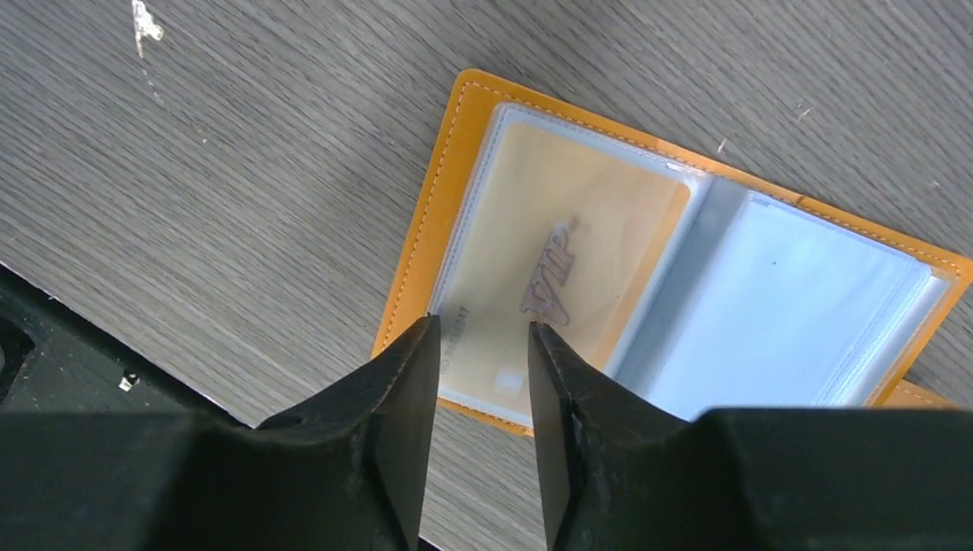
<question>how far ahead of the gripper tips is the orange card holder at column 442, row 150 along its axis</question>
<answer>About 37 millimeters.</answer>
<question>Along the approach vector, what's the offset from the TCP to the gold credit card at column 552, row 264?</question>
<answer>Roughly 13 millimeters ahead of the tips.</answer>
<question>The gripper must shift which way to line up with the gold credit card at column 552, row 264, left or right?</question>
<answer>Easy: right.</answer>
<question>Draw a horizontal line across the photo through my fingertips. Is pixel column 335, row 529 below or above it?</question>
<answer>In the photo, pixel column 335, row 529 is below the fingertips.</answer>
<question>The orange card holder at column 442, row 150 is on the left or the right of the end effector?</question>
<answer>I'm going with left.</answer>
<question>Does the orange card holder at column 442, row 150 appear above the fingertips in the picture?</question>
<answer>Yes.</answer>
